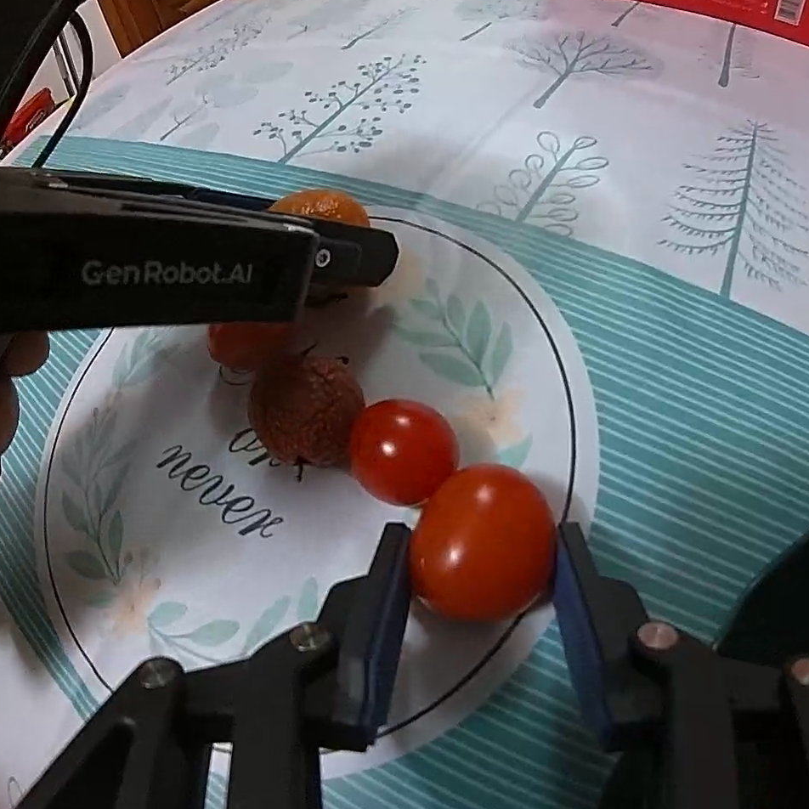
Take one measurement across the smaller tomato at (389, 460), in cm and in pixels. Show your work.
Real size ≈ 2.6 cm
Edge pixels: (363, 488), (437, 411)
Size in the image = √((437 − 363)² + (488 − 411)²) = 107 px
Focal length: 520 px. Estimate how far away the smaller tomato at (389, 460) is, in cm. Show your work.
Depth = focal length × real size / size in the image = 520 × 2.6 / 107 = 12.6 cm
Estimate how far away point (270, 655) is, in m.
0.07
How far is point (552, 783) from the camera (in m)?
0.10
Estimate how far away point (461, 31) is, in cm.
29.4
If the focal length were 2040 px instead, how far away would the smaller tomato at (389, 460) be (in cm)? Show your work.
Depth = focal length × real size / size in the image = 2040 × 2.6 / 107 = 49.6 cm
